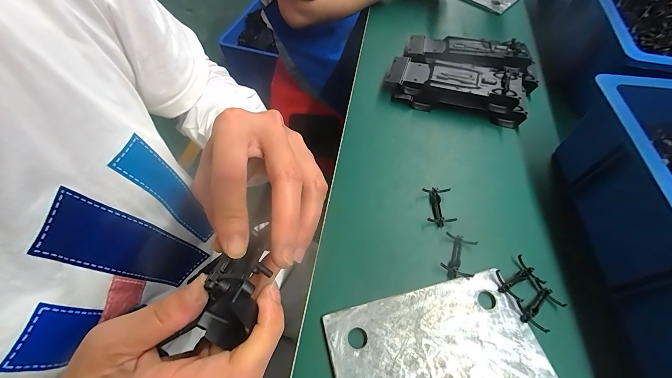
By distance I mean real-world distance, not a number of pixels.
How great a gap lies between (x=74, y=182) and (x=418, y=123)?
0.409 meters

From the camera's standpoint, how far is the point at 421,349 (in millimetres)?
274

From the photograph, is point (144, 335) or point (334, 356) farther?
point (334, 356)

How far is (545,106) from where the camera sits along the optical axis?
46.8cm

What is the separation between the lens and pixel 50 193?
17.6 centimetres

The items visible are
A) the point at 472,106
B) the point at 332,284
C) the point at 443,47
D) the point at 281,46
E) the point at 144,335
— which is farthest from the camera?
the point at 281,46

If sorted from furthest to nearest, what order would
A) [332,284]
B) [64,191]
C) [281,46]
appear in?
1. [281,46]
2. [332,284]
3. [64,191]

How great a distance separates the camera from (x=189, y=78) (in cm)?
30.6

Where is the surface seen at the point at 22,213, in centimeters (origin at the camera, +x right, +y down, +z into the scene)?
(-18.0, 1.4, 16.7)

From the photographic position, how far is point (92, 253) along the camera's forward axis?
204 millimetres

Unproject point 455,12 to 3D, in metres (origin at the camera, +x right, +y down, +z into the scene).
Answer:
(0.261, -0.384, 0.634)

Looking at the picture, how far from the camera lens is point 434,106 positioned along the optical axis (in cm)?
45.2

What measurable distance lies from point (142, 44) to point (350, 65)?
543 mm

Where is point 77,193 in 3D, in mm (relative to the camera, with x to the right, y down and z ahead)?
(-172, 3, 194)

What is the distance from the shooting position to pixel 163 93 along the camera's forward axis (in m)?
0.296

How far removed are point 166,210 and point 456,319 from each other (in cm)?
29.4

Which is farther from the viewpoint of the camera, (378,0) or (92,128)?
(378,0)

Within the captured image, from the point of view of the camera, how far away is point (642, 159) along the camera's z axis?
27.3cm

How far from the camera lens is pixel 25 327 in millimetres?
171

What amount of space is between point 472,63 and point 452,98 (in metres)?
0.087

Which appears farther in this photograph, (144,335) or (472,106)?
(472,106)

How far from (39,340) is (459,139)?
1.558ft

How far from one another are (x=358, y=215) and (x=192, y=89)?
23.2 centimetres
